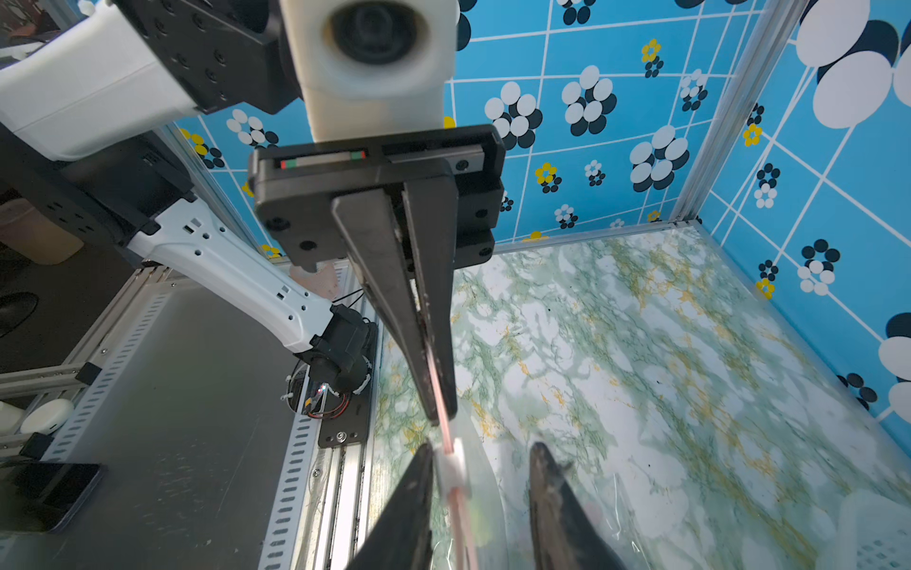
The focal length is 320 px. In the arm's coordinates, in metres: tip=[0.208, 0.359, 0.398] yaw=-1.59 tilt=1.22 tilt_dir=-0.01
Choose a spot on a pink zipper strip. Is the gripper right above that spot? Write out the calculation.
Pink zipper strip: pixel (440, 404)
Spot straight below the gripper: (476, 567)
Gap right in the image ≈ -0.012 m
Gap up in the image ≈ 0.016 m
Image right, in the arm's axes = (cos(yaw), sin(yaw)) = (cos(-1.59), sin(-1.59)) = (-0.019, -1.000)
Image up, in the arm's axes = (-sin(yaw), cos(yaw)) = (1.000, -0.019)
Move = gap right × image right + gap up × image up = -0.012 × (-0.019, -1.000) + 0.016 × (1.000, -0.019) = (0.016, 0.012) m
New position = tip + move = (0.208, 0.359) + (0.016, 0.012) = (0.224, 0.371) m
Length of the move = √(0.016² + 0.012²) = 0.02000 m
Lined up (within 0.02 m)? 0.02000 ≥ 0.02, so no
